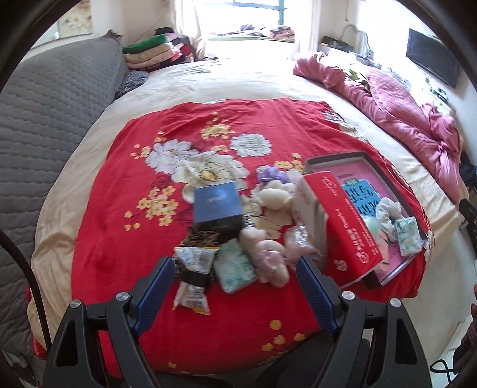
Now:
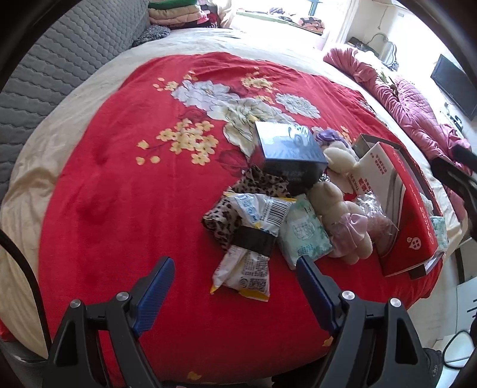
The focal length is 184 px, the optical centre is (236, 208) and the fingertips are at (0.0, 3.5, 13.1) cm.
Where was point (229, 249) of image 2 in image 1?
[180, 283]
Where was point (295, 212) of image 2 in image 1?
[226, 254]
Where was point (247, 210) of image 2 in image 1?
[185, 259]
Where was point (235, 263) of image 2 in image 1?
[182, 291]
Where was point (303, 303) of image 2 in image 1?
[234, 317]
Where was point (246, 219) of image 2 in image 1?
[185, 265]
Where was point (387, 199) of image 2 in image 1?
[314, 227]
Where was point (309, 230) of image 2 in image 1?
[235, 266]
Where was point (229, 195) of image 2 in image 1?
[176, 250]
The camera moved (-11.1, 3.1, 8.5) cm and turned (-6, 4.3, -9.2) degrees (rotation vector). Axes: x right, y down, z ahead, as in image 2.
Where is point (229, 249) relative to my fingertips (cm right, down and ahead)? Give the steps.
Same point in image 1: (180, 283)
Lens distortion: too large to triangulate
Depth ≈ 16.7 cm
Right of the camera = (x - centre x) · depth / focal length = (229 - 236) · 16.7 / 184 = -0.6 cm
Down from the camera = (y - centre y) · depth / focal length = (249 - 208) · 16.7 / 184 = 3.7 cm
From the fingertips = (right, down, depth) - fingertips = (-0.6, 3.7, 16.7) - (0.0, 3.5, 13.1) = (-0.6, 0.2, 3.6) cm
Between the fingers? no
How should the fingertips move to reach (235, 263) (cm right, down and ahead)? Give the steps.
Same point in image 1: (182, 291)
Lens distortion: too large to triangulate
Depth ≈ 15.5 cm
Right of the camera ≈ -0.1 cm
Down from the camera ≈ 4.8 cm
From the fingertips = (right, down, depth) - fingertips = (-0.1, 4.8, 15.5) - (0.0, 3.5, 13.1) = (-0.1, 1.3, 2.4) cm
Between the fingers? no
